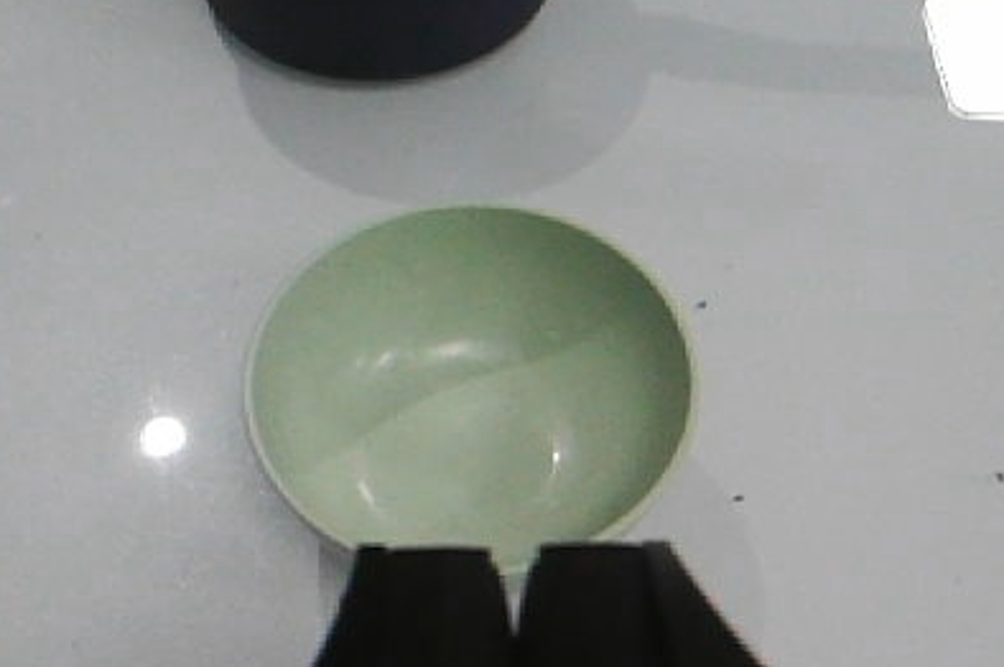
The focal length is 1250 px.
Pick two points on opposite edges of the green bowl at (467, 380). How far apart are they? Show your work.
Real span ≈ 13.5 cm
Edges: (250, 349), (688, 417)
Span in pixels = √((688 - 250)² + (417 - 349)²) = 443 px
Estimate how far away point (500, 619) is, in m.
0.10
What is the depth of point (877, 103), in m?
0.53
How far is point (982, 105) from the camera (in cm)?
53.2
